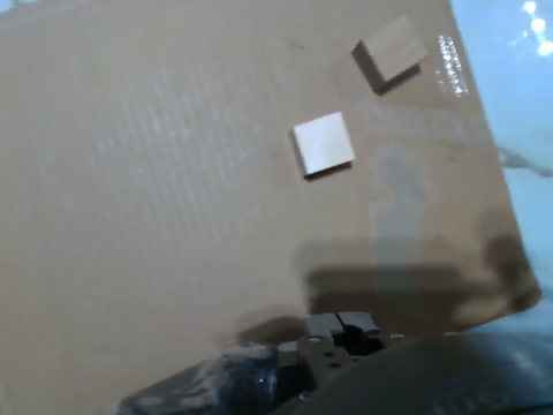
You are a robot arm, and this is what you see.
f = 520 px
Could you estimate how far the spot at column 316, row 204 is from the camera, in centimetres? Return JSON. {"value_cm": 34.1}
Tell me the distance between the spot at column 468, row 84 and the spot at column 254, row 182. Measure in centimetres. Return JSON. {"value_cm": 15.3}
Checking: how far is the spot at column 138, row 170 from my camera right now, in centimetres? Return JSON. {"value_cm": 33.4}
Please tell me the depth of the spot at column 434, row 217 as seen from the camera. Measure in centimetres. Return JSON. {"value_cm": 34.6}
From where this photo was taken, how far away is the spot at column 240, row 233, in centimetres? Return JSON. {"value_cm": 33.8}
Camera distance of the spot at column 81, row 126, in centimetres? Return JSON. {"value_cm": 33.2}
